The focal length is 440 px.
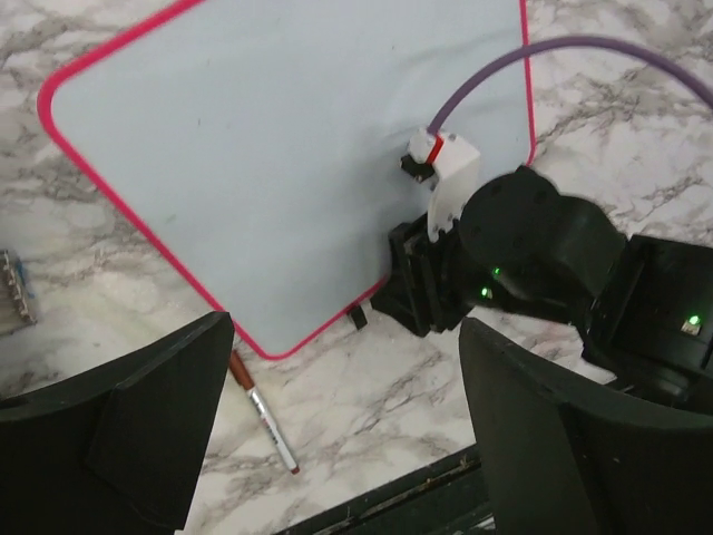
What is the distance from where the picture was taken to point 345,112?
1.067 ft

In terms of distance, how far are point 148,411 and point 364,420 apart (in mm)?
393

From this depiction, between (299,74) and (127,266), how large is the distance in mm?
235

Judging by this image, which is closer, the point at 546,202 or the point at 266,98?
the point at 546,202

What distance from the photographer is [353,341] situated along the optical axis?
1.483 ft

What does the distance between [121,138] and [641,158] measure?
1.870ft

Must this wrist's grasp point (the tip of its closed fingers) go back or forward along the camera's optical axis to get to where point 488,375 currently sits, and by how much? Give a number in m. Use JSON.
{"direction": "back", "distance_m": 0.034}

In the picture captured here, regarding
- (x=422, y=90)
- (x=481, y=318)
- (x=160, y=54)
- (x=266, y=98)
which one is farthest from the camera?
(x=481, y=318)

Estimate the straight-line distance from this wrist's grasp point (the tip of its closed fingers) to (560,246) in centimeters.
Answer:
12.6

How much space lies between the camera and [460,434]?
49.0 centimetres

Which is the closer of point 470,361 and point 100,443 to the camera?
point 100,443

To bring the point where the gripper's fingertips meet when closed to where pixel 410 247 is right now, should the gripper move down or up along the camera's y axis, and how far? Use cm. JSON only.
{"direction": "up", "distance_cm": 3.7}

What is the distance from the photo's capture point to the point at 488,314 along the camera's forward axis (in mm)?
491

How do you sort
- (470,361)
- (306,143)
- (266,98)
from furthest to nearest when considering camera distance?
1. (306,143)
2. (266,98)
3. (470,361)

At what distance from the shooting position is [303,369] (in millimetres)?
440

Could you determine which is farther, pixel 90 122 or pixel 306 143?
pixel 306 143

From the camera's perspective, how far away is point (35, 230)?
0.373 meters

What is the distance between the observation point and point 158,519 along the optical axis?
0.098 metres

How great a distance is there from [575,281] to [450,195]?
124 millimetres

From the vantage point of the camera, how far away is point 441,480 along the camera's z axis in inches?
19.36

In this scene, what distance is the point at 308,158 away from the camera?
32.8cm

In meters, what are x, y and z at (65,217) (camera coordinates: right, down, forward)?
(-0.258, -0.048, 0.379)

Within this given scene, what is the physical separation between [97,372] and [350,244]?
30.5 cm

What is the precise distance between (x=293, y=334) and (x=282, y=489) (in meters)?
0.167

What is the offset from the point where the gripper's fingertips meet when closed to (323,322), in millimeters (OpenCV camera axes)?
(-28, 29, 269)

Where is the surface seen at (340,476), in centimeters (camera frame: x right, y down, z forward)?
(-2.0, 21.4, 45.6)

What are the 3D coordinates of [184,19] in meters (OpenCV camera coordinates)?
(-0.100, -0.144, 0.246)
